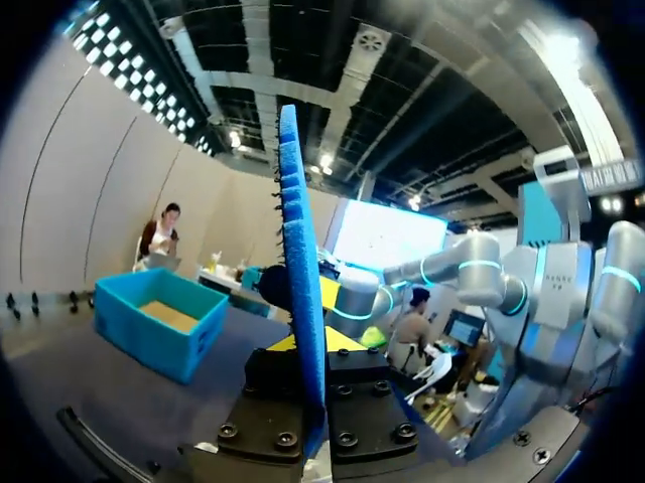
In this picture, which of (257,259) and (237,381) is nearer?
(237,381)

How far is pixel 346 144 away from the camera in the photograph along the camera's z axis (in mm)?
5279

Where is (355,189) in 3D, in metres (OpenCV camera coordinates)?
(1.121, -1.849, 6.687)

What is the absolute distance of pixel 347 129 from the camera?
4.691 m

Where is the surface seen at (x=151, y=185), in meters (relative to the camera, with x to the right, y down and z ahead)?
(-1.773, -0.641, 1.650)

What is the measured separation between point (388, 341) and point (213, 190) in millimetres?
2705

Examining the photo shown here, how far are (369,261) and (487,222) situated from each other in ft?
20.527

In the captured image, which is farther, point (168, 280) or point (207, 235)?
point (207, 235)

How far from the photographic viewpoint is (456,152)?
155.82 inches

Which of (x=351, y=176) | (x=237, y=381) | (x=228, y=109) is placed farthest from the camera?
(x=351, y=176)

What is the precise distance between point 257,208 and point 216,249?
0.729 m

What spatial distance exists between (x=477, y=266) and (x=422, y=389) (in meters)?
0.881

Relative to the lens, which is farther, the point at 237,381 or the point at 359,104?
the point at 359,104

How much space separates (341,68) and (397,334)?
423.5 cm

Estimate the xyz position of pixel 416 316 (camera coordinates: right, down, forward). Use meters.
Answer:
(0.895, 0.652, 1.772)

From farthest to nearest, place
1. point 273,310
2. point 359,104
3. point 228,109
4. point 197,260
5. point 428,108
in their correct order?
point 228,109 → point 359,104 → point 428,108 → point 197,260 → point 273,310

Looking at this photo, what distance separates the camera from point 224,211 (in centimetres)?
249.7

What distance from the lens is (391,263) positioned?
1.936 m

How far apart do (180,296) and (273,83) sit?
4.599 metres

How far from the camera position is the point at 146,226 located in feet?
5.256

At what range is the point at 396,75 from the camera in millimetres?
2768

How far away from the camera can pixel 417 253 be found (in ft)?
6.031

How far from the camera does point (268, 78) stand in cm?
332.4
